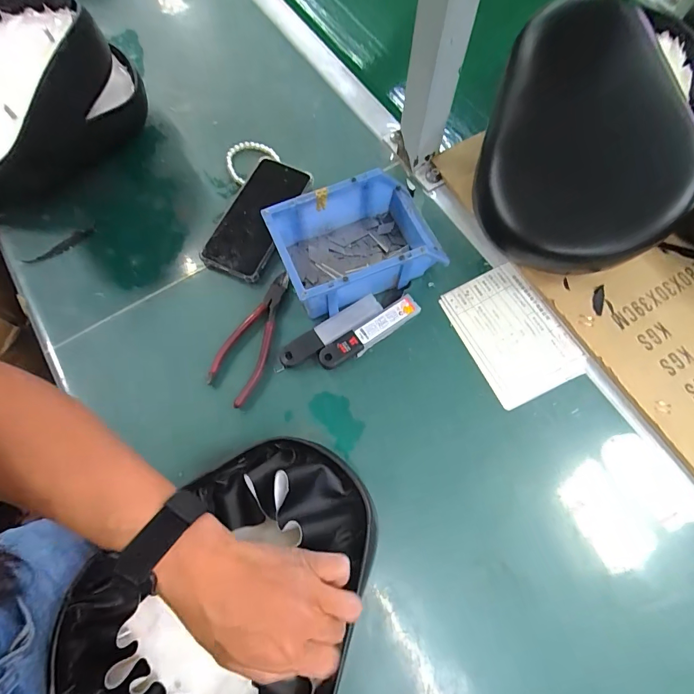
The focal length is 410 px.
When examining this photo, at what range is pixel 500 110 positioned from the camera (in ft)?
1.476

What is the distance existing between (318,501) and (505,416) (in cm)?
22.5

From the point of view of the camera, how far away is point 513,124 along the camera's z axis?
44.6 cm

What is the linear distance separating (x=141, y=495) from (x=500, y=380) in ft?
1.181

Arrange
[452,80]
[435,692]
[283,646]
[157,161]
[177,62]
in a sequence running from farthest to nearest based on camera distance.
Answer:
[177,62] → [157,161] → [452,80] → [435,692] → [283,646]

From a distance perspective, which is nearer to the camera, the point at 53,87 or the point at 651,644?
the point at 651,644

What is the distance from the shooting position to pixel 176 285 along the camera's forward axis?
49.2 centimetres

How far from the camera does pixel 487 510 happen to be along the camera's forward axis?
1.371ft

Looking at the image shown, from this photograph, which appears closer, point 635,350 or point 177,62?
point 635,350

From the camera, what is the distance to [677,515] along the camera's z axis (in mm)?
399

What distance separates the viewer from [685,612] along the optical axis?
15.05 inches

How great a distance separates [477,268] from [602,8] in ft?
0.929

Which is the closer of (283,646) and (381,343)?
(283,646)

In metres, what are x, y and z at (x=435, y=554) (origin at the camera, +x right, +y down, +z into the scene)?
(0.088, 0.208, 0.407)

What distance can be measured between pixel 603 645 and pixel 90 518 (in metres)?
0.452

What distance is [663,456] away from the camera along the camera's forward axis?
41.8 cm

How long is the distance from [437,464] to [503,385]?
113 mm

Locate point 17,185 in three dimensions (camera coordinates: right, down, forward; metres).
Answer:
(-0.378, -0.185, 0.465)

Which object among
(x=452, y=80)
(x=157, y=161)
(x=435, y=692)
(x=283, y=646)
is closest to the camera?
(x=283, y=646)

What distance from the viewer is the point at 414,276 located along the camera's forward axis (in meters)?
0.474

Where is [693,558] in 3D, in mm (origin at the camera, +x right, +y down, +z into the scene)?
(335, 205, 393)

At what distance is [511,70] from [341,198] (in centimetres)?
22.8

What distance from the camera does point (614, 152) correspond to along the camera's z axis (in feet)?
1.433
